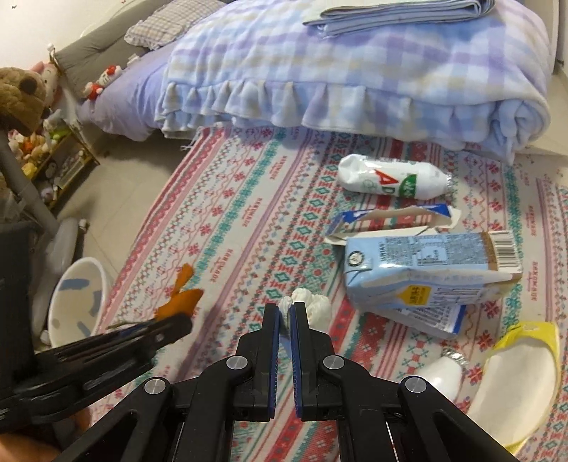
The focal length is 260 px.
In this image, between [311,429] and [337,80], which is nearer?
[311,429]

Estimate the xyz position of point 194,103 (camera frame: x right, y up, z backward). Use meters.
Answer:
(-0.166, 0.249, -0.413)

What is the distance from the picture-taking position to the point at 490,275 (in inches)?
4.83

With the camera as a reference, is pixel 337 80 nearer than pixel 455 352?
No

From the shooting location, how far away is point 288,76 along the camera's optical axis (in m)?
0.28

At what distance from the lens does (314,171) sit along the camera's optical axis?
30.9cm

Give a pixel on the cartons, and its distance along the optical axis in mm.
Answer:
(426, 270), 135 mm

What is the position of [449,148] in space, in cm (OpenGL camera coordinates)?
(19.0, 10.7, -25.0)

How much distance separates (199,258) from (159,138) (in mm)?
1184

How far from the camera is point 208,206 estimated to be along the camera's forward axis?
331 millimetres

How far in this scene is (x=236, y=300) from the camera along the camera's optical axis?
0.25 metres

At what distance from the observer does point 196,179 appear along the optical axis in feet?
1.21

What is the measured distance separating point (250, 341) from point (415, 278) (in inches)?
4.26

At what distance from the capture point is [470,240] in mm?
134

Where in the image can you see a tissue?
(312, 302)

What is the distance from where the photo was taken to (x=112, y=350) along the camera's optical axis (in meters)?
0.12

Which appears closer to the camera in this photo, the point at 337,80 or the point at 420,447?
the point at 420,447

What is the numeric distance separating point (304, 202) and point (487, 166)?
0.23m

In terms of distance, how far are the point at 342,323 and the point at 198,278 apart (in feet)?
0.52
